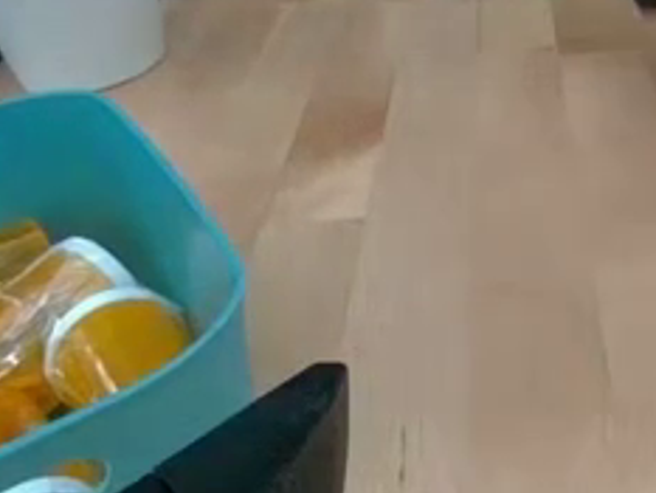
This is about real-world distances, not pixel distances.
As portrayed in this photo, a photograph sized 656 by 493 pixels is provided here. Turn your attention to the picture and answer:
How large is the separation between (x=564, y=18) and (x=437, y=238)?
260 mm

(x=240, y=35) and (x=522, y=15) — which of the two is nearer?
(x=522, y=15)

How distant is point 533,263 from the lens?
1.191 feet

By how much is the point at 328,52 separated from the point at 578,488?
39.9cm

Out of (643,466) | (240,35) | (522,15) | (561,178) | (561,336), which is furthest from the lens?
(240,35)

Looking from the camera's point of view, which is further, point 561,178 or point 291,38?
point 291,38

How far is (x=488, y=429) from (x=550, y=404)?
2.3cm

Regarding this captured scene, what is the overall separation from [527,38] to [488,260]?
0.797 ft

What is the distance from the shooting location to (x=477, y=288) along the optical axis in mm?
358

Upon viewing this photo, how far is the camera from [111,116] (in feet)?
1.16

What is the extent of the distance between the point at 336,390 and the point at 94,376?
0.21m

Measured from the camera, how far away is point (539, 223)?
386 millimetres

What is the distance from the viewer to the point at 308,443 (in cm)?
8.6

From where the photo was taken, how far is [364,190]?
440mm

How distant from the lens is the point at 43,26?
57.9 centimetres

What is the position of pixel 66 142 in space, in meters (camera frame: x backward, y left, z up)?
(-0.382, 0.103, 0.042)

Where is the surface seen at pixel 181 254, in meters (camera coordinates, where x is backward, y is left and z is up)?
(-0.318, 0.048, -0.003)

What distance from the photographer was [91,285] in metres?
0.32

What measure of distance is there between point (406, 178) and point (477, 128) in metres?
0.06

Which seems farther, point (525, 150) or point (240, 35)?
point (240, 35)

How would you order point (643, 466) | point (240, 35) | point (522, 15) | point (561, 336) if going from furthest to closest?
1. point (240, 35)
2. point (522, 15)
3. point (561, 336)
4. point (643, 466)

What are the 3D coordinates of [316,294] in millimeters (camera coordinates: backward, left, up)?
(-375, 3, -19)

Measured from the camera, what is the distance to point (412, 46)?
582 millimetres
